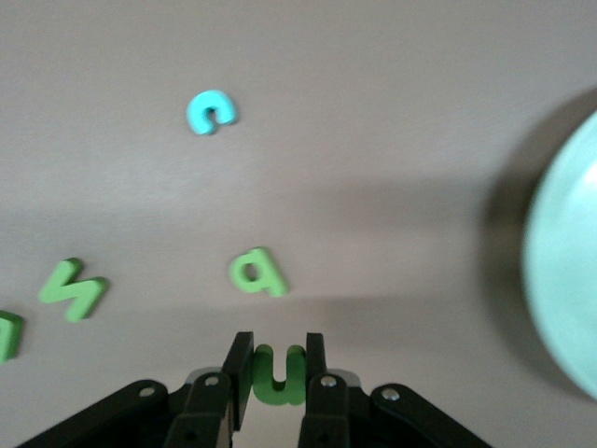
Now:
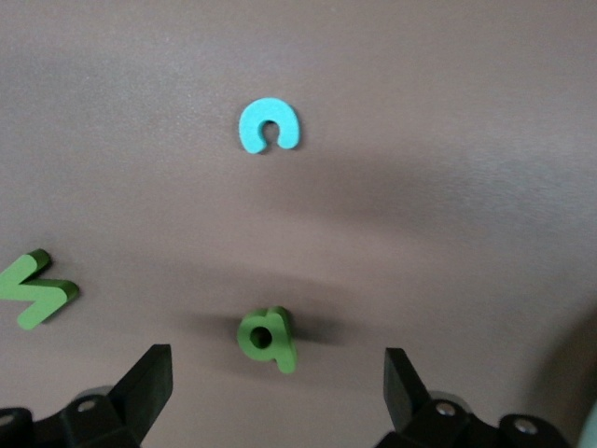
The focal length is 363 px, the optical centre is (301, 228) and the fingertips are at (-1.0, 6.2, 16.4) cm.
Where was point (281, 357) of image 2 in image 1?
[271, 283]
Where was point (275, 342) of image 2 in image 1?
[263, 271]
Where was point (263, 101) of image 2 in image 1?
[203, 94]
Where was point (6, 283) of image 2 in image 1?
[51, 288]
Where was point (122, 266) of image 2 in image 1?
[135, 252]
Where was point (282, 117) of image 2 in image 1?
[220, 102]
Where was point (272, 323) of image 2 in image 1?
[256, 257]
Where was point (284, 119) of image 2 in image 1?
[221, 104]
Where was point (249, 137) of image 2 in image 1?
[198, 122]
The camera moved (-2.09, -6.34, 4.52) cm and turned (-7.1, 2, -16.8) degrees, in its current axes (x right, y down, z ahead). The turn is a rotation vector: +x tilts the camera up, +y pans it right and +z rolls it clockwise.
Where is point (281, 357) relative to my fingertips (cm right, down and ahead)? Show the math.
Same point in image 1: (271, 283)
Lens distortion: small
With the camera's turn undone = (271, 283) rotated by (7.1, -2, 16.8) degrees = (251, 226)
Shift in y = 226 - 357 = -131 px
Pixels from centre = 226 - 228 = -2 px
Depth = (focal length · move down - pixels from centre · move ahead) / shift = (363 · (-6.34) - (-2) · 4.52) / (-131) = (-2301.42 - (-9.04)) / (-131) = -2292.38 / (-131) = 17.5 cm
Right of the camera = (x - centre x) · depth / focal length = (281 - 301) · 17.5 / 363 = -1.0 cm
Down from the camera = (y - centre y) · depth / focal length = (357 - 228) · 17.5 / 363 = 6.2 cm
Offset = (right, down, depth) - fingertips = (-1.0, 6.2, 17.5) - (-1.0, 6.2, 16.4) = (0.0, 0.0, 1.1) cm
Between the fingers? maybe
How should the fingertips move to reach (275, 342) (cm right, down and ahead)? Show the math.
Same point in image 1: (263, 271)
Lens distortion: small
With the camera's turn undone = (263, 271) rotated by (7.1, -2, 16.8) degrees = (246, 212)
Shift in y = 212 - 342 = -130 px
Pixels from centre = 212 - 228 = -16 px
Depth = (focal length · move down - pixels from centre · move ahead) / shift = (363 · (-6.34) - (-16) · 4.52) / (-130) = (-2301.42 - (-72.32)) / (-130) = -2229.1 / (-130) = 17.1 cm
Right of the camera = (x - centre x) · depth / focal length = (275 - 301) · 17.1 / 363 = -1.2 cm
Down from the camera = (y - centre y) · depth / focal length = (342 - 228) · 17.1 / 363 = 5.4 cm
Offset = (right, down, depth) - fingertips = (-1.2, 5.4, 17.1) - (-1.0, 6.2, 16.4) = (-0.2, -0.8, 0.7) cm
Between the fingers? maybe
